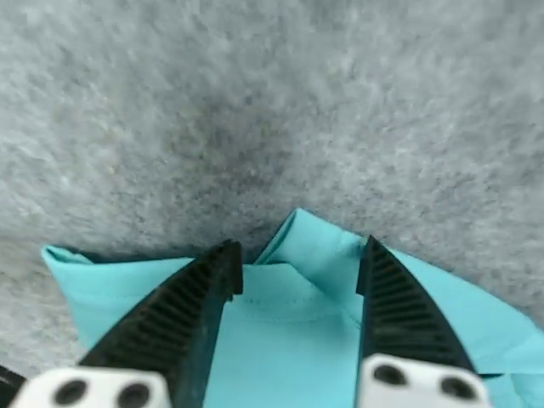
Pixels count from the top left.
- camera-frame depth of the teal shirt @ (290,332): 16.3 centimetres
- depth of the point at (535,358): 15.6 centimetres
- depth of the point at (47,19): 9.9 centimetres
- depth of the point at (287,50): 9.8 centimetres
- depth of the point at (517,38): 9.0 centimetres
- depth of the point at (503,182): 11.4 centimetres
